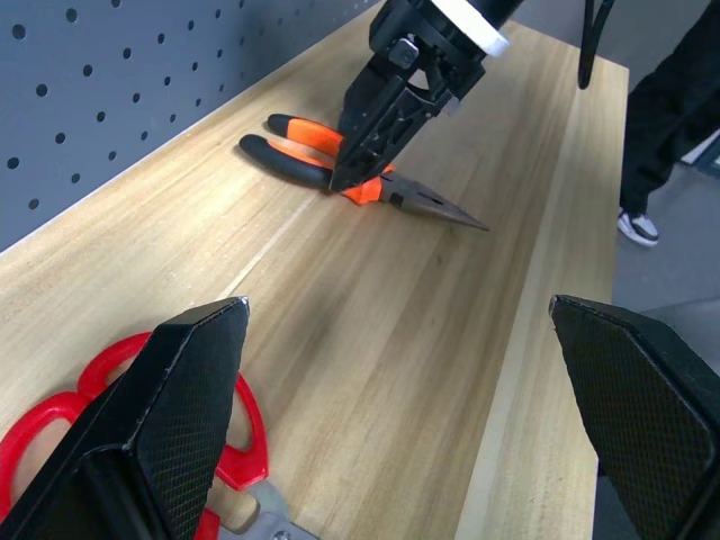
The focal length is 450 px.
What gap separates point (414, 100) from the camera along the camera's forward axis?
22.9 cm

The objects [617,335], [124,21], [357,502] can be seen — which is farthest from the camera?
[124,21]

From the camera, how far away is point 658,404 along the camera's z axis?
0.220ft

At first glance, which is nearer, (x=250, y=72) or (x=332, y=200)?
(x=332, y=200)

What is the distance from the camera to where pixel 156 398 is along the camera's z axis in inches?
2.51

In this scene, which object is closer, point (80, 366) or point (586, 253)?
point (80, 366)

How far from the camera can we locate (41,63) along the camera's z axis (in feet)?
0.620

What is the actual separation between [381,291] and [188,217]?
0.115 m

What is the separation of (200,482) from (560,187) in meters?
0.334

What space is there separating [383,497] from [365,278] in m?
0.110

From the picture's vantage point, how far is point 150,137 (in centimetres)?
26.7

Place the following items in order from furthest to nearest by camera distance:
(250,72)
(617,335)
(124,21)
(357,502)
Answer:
(250,72), (124,21), (357,502), (617,335)

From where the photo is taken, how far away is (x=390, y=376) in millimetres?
212

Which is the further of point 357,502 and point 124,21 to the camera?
point 124,21

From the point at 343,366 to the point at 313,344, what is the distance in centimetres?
1.8

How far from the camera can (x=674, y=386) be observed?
65mm

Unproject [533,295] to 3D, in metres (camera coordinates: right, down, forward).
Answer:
(0.103, 0.013, 0.261)

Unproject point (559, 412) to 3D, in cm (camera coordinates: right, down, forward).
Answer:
(9.9, 6.9, 21.8)

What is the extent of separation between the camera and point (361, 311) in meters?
0.231

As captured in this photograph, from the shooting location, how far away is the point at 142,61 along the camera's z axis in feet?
0.778

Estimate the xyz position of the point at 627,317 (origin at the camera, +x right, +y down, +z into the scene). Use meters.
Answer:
(0.049, 0.008, 0.081)

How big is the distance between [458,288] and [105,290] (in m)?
0.183

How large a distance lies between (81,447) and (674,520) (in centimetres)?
8.3
